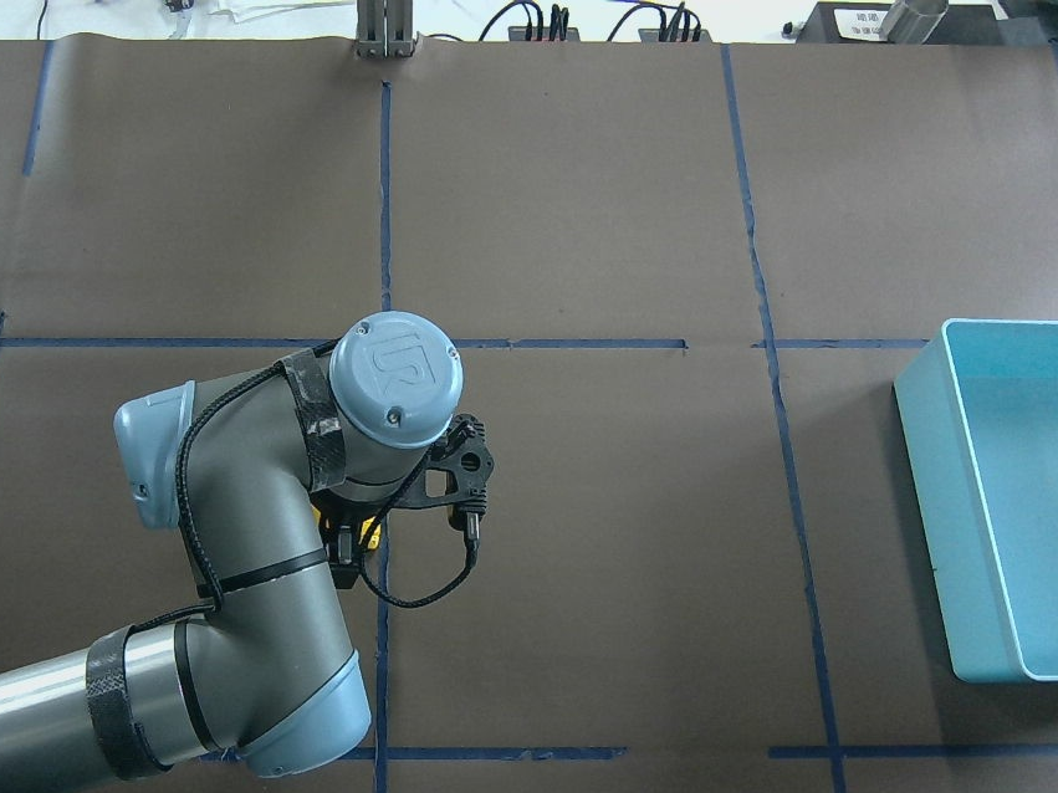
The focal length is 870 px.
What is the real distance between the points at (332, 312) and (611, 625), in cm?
41.9
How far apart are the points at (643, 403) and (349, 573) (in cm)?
38.1
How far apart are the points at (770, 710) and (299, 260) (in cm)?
63.8
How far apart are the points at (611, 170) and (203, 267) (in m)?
0.465
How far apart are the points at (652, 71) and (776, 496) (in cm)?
53.0
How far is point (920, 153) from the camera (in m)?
0.987
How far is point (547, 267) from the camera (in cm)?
93.4
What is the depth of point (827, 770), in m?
0.759
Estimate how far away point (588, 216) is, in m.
0.956
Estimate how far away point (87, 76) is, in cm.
101.6
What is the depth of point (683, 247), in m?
0.942
